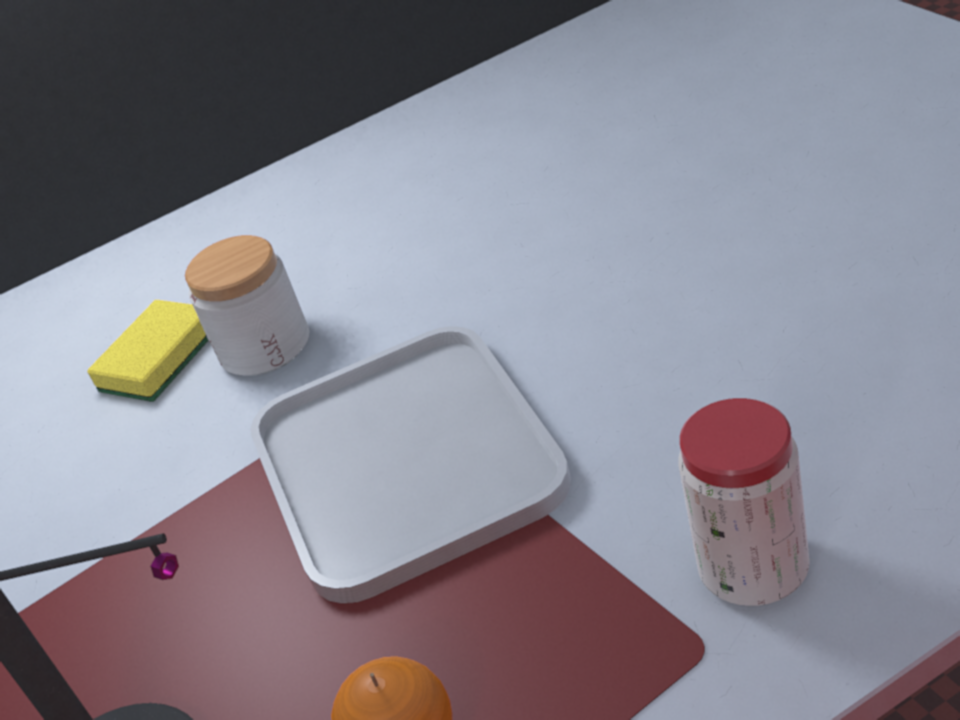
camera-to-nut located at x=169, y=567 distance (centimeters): 67.7
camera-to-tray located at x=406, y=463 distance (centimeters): 98.6
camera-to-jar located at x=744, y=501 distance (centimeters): 74.9
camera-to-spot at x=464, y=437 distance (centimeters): 99.3
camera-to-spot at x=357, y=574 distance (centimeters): 90.9
